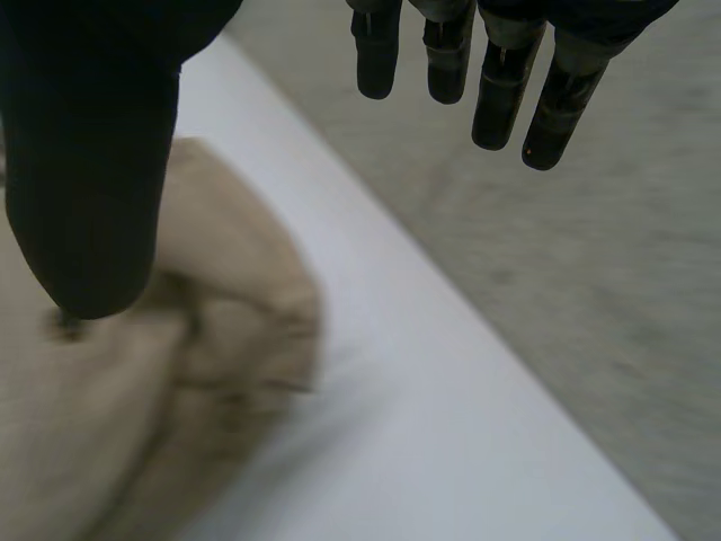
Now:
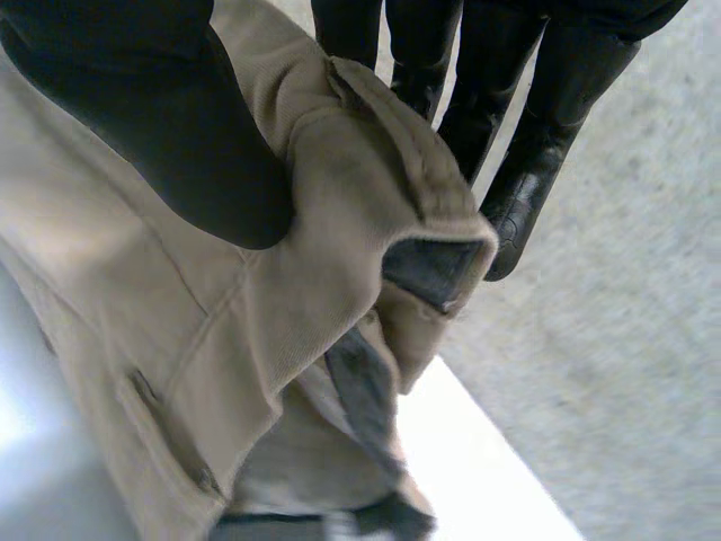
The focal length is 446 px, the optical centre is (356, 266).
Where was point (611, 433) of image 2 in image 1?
[680, 397]
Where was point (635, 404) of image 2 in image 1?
[709, 364]
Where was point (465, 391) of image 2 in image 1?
[515, 357]
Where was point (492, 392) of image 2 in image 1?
[544, 357]
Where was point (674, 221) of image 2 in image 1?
out of view
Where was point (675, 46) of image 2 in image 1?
out of view
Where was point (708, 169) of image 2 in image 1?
out of view
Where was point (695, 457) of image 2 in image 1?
out of view
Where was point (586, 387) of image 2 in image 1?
[649, 347]
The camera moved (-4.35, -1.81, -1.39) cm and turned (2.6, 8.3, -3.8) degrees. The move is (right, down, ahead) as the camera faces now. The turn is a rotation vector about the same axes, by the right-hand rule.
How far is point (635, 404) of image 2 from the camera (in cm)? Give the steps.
Same point in image 1: (709, 364)
Lens distortion: small
Corrected for the turn = (709, 364) rotated by (-2.6, -8.3, 3.8) degrees = (610, 395)
Parallax in x = 610 - 635 = -25 px
Pixels from centre = 610 - 356 = 254 px
Depth = (focal length * move right - pixels from centre * move ahead) / parallax = (446 * (-4.35) - 254 * (-1.39)) / (-25) = (-1940.1 - (-353.06)) / (-25) = -1587.04 / (-25) = 63.5 cm
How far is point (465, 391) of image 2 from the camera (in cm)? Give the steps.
Same point in image 1: (515, 357)
Lens distortion: small
Corrected for the turn = (515, 357) rotated by (-2.6, -8.3, 3.8) degrees = (440, 382)
Parallax in x = 440 - 465 = -25 px
Pixels from centre = 440 - 356 = 84 px
Depth = (focal length * move right - pixels from centre * move ahead) / parallax = (446 * (-4.35) - 84 * (-1.39)) / (-25) = (-1940.1 - (-116.76)) / (-25) = -1823.34 / (-25) = 72.9 cm
